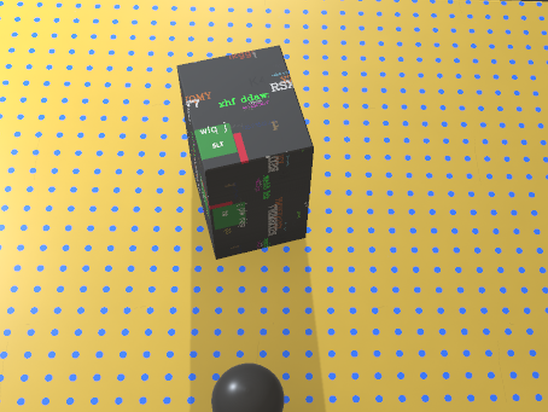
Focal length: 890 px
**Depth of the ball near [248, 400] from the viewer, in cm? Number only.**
50.7

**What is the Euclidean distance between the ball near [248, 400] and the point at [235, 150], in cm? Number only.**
14.1

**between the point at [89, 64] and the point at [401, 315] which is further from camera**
point at [89, 64]

